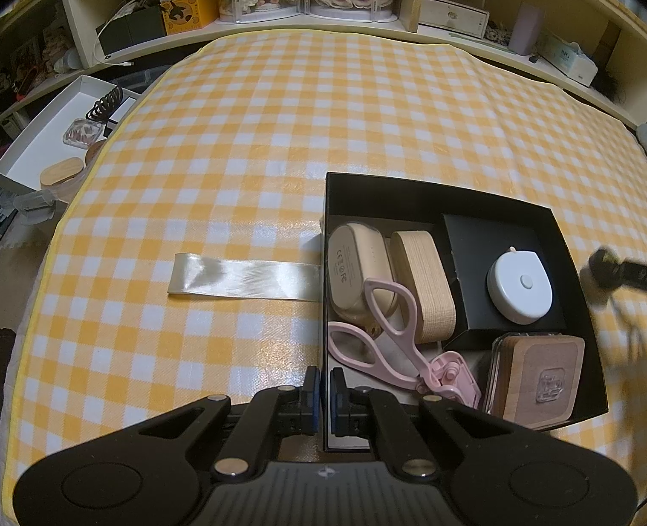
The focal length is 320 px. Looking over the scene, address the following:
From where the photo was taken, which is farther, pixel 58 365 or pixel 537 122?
pixel 537 122

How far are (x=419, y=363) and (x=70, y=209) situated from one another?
1.167 ft

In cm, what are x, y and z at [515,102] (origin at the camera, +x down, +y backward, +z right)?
(-28.4, -41.7, 32.0)

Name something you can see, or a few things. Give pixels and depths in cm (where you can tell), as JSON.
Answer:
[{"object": "white round tape measure", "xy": [520, 287], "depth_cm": 18.6}, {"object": "pale satin ribbon", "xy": [241, 278], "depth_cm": 23.7}, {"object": "tin", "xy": [603, 266]}, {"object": "beige case", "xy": [347, 266], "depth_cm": 20.9}, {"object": "white tray", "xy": [49, 134]}, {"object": "square wooden-topped case", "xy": [543, 377], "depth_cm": 16.3}]

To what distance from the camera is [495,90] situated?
425mm

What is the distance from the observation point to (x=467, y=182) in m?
0.311

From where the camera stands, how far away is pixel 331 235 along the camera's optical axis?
0.228m

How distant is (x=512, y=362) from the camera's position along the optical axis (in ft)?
0.537

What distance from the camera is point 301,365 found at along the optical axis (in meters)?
0.210

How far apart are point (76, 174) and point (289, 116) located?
15.76 inches

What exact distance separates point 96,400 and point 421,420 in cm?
22.8

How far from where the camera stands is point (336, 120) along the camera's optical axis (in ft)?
1.112

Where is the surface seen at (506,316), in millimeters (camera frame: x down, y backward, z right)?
(33, -188, 124)

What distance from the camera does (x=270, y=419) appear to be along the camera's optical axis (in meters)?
0.078

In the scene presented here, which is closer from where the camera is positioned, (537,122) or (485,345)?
(485,345)

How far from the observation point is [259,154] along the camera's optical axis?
305 mm

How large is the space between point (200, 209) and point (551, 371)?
0.306m
